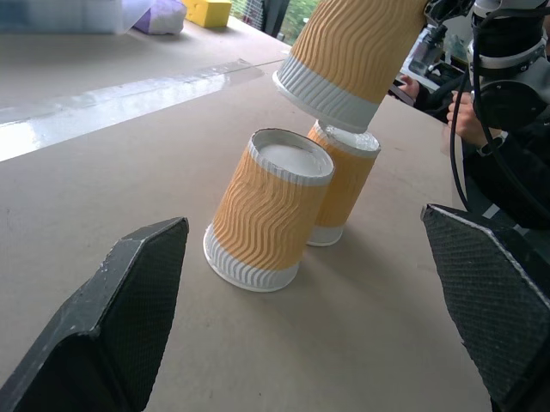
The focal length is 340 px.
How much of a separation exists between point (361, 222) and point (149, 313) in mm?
270

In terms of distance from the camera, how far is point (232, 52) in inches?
23.46

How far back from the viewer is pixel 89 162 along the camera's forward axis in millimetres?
255

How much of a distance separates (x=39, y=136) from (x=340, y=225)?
9.60 inches

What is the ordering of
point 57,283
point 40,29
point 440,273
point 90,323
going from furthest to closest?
point 40,29 → point 57,283 → point 440,273 → point 90,323

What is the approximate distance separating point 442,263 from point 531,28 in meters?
0.33

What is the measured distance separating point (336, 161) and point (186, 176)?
124mm

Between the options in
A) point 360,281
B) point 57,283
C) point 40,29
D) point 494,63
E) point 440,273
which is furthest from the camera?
point 40,29

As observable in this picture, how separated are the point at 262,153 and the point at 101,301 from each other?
15.0cm

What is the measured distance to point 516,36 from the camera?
30.3cm

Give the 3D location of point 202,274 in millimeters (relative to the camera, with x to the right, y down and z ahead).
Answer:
(-44, 41, 210)

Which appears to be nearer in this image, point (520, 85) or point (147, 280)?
point (147, 280)

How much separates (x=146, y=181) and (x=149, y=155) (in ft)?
0.12

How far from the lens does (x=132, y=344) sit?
0.217 feet

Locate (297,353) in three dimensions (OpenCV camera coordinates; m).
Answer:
(0.013, 0.082, 0.189)

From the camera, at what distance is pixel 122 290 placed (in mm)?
63

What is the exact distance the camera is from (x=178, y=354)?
166 mm

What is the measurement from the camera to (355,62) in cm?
18.8

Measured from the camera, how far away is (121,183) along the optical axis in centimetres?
25.0

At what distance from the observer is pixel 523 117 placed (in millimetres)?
349

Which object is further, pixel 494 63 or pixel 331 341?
pixel 494 63

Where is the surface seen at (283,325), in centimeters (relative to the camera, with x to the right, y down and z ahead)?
(0.5, 7.0, 20.1)
